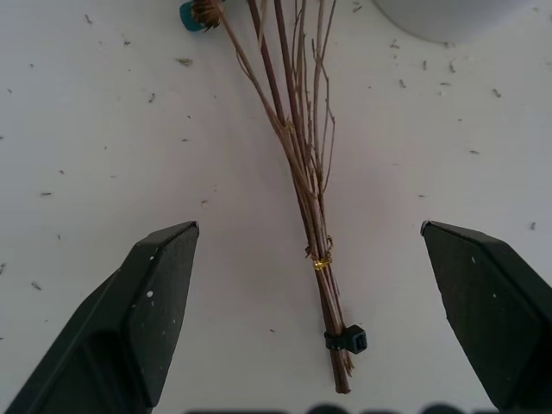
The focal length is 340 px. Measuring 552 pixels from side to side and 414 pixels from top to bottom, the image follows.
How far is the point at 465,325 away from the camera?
0.268 ft

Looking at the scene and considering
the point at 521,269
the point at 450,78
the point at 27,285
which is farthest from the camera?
the point at 450,78

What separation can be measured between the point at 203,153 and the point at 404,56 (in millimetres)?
93

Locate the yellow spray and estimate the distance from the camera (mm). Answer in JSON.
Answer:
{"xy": [302, 172], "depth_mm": 120}

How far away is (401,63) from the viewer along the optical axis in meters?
0.142

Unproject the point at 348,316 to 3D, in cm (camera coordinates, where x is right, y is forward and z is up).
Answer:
(2.8, 13.2, -4.2)

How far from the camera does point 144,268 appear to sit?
2.77 inches

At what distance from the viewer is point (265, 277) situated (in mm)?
129

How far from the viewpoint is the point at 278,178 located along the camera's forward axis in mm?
131

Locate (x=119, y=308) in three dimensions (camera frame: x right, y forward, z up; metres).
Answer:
(-0.029, 0.062, -0.018)

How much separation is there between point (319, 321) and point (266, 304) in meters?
0.022

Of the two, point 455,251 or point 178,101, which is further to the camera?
point 178,101

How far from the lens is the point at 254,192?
130mm

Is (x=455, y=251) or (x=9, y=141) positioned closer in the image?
(x=455, y=251)

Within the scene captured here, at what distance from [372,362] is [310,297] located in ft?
0.116

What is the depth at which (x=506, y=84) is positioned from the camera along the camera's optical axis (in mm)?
148

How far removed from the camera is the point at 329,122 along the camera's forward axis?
0.442ft

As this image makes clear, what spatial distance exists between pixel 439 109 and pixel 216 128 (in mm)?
93
